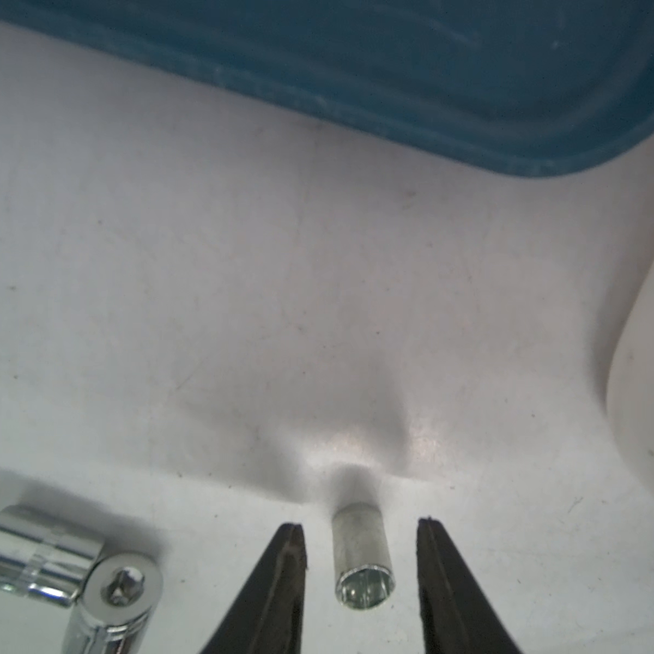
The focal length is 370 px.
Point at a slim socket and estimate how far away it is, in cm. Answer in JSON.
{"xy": [358, 557], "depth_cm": 9.6}
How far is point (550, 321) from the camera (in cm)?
9.3
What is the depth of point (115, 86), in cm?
6.6
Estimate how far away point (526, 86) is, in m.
0.071
